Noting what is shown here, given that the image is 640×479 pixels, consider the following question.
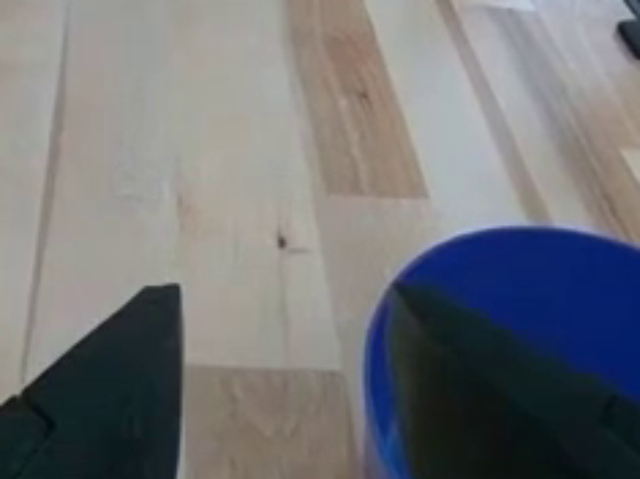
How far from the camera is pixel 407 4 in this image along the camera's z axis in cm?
42.2

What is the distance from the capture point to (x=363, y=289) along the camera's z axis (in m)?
0.288

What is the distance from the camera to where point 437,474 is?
94 millimetres

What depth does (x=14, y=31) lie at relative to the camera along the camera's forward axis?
1.127 feet

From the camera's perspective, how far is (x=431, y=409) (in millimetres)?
95

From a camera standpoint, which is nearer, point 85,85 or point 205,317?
point 205,317

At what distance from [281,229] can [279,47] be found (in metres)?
0.109

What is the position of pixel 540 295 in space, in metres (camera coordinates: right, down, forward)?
(0.061, 0.015, 0.259)

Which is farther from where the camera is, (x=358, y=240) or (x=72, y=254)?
(x=358, y=240)

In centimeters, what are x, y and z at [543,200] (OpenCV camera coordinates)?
(8.1, -1.5, 33.9)

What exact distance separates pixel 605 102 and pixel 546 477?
0.348 meters

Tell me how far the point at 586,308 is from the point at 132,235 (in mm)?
139

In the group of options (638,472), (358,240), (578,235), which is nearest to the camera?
(638,472)

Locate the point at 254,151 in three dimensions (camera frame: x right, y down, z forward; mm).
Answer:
(-25, -33, 323)

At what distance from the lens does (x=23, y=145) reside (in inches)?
11.77

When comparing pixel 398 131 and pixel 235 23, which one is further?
pixel 235 23

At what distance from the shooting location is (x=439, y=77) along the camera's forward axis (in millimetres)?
381

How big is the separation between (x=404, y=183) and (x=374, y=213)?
0.073 feet

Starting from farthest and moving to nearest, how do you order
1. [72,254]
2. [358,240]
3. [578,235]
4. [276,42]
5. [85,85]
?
1. [276,42]
2. [85,85]
3. [358,240]
4. [72,254]
5. [578,235]

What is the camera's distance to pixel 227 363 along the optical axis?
0.257 metres

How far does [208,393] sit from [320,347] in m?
0.038

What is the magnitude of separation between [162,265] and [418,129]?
12.8 cm

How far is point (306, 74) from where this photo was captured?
364 mm
